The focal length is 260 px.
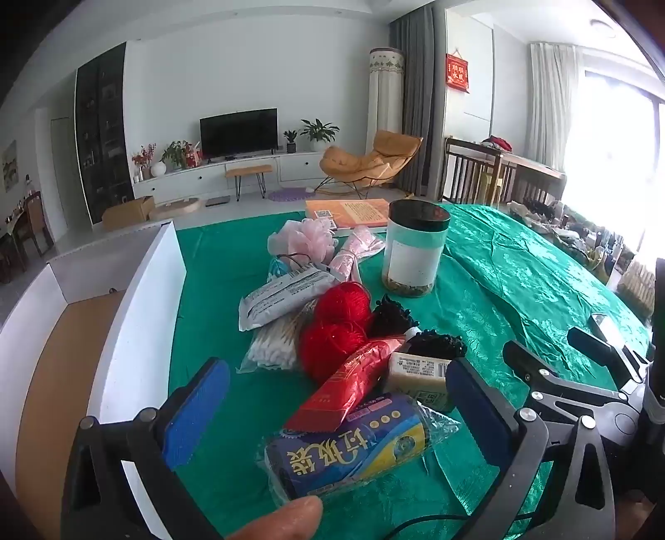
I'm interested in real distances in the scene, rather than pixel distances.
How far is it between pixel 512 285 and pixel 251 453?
44.2 cm

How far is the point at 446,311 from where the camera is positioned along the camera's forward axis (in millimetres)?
315

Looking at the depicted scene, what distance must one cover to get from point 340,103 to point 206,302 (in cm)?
284.7

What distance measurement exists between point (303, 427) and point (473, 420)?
106 mm

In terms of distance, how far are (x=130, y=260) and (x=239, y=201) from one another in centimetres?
222.8

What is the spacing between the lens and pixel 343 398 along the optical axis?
6.19 inches

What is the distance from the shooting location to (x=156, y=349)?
21.8 cm

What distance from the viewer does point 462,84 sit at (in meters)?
1.619

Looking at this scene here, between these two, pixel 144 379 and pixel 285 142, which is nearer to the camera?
pixel 144 379

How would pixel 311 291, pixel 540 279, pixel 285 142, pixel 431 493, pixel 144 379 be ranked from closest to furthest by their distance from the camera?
pixel 431 493 < pixel 144 379 < pixel 311 291 < pixel 540 279 < pixel 285 142

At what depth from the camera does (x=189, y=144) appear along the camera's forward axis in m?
2.106

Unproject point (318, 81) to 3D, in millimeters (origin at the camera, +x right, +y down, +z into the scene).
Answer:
(-178, -2195, 2105)

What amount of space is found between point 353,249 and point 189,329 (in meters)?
0.255

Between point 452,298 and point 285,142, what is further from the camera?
point 285,142

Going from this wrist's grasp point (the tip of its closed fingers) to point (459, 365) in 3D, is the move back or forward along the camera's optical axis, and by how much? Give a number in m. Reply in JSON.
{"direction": "back", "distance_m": 0.035}

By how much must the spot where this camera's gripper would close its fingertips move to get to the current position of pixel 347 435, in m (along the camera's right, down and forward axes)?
(0.008, 0.058, 0.009)

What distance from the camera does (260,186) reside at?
2.426 m

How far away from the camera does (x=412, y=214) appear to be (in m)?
0.286

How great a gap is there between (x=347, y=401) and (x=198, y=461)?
141 mm

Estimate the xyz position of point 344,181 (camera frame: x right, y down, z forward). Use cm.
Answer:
(6.8, -80.4, 186.4)

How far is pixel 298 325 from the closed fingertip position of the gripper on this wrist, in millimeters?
127

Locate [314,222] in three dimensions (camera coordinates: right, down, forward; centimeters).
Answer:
(-3.0, -8.9, 35.4)

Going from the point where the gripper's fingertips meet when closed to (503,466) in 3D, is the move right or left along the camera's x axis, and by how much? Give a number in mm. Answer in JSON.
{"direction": "right", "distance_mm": 53}

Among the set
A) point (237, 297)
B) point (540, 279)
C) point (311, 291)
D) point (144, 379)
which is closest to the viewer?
point (144, 379)

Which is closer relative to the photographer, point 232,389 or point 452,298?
point 232,389

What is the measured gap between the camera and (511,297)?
1.107ft

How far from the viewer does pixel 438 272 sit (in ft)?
1.277
